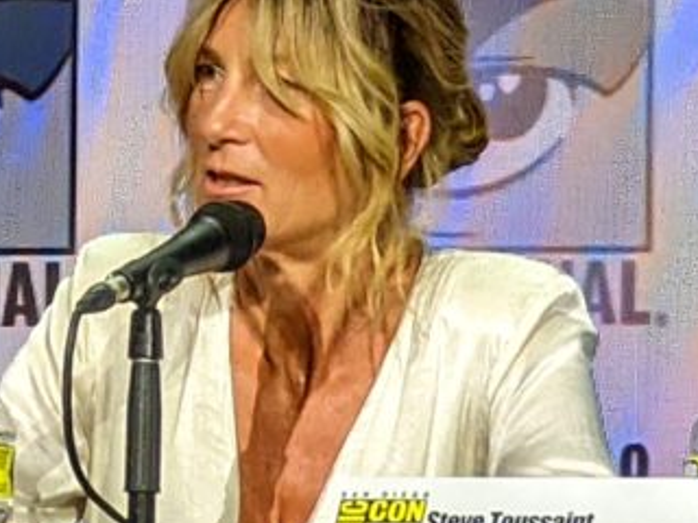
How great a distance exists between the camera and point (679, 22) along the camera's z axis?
27.0ft

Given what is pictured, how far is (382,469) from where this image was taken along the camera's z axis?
6545 millimetres

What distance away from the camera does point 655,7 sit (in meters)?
8.24

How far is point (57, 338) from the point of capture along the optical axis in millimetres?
6798

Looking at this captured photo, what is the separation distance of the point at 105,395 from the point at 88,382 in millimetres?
22

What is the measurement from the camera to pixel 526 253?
8.25 m

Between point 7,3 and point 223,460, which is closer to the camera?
point 223,460

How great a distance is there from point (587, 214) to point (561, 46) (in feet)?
0.68

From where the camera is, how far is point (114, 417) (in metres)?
6.80

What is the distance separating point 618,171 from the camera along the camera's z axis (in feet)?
27.1

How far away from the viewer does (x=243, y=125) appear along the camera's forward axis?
6.70 metres

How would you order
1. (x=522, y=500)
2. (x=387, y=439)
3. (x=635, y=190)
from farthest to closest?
(x=635, y=190)
(x=387, y=439)
(x=522, y=500)

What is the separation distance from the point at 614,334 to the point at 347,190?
1543 mm

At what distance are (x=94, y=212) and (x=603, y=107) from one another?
65cm

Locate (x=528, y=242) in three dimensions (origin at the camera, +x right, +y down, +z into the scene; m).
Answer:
(0.22, -0.02, 8.28)

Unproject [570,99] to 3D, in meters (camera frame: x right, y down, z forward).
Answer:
(0.27, -0.20, 8.28)

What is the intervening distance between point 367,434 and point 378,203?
0.30 metres

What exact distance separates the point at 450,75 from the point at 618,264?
141 cm

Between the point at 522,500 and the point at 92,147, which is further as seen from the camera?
the point at 92,147

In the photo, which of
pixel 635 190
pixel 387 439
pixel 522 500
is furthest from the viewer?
pixel 635 190

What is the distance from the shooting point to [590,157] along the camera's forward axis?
27.1 ft

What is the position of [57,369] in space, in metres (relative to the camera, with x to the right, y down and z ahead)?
(-0.29, 0.11, 6.77)

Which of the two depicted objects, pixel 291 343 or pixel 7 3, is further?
pixel 7 3
